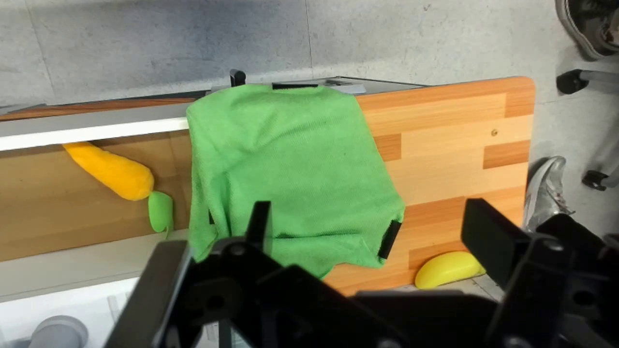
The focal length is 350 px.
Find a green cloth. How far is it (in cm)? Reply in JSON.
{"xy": [300, 164], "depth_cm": 37.9}
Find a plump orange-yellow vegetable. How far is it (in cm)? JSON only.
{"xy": [113, 171], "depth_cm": 40.1}
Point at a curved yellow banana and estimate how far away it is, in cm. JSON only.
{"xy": [447, 271], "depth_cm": 46.4}
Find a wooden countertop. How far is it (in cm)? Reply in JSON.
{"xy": [449, 159], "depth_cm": 42.7}
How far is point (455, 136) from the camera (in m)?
0.423
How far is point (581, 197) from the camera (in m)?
1.281
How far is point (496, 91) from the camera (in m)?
0.420
